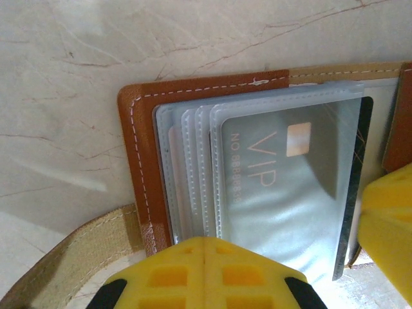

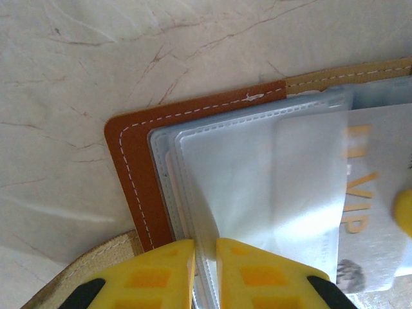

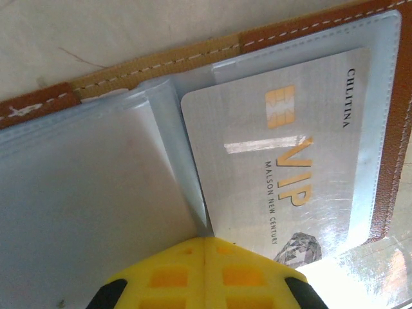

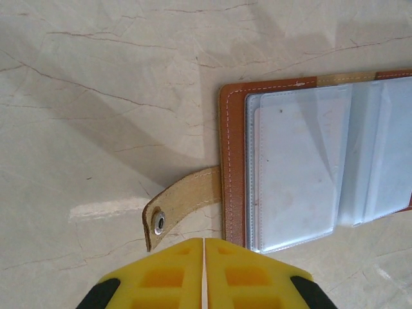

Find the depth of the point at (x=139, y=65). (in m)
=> Roughly 0.108m from the viewpoint.
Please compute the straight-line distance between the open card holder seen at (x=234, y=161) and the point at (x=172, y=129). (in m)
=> They're about 0.036m apart.
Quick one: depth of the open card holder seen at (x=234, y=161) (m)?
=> It's roughly 0.131m from the lens.
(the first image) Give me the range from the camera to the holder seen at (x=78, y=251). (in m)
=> Somewhere near 0.081m.
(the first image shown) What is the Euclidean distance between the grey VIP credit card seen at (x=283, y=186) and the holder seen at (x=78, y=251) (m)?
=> Straight line: 0.072m.
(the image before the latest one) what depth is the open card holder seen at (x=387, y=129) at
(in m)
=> I'd say 0.088m.
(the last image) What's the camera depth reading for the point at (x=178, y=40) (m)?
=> Roughly 0.111m from the viewpoint.
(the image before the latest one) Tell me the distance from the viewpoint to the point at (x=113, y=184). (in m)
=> Estimated at 0.070m.
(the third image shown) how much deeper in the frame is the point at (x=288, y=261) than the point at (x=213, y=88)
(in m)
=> About 0.040m further away.
